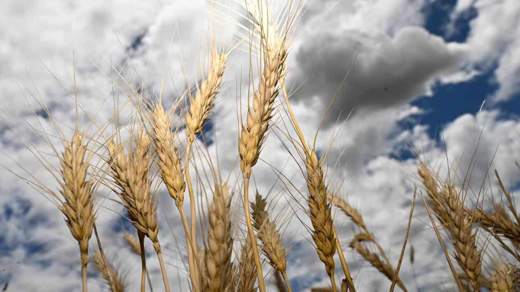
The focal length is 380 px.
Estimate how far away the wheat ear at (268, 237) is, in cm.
31.0
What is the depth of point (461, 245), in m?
0.298
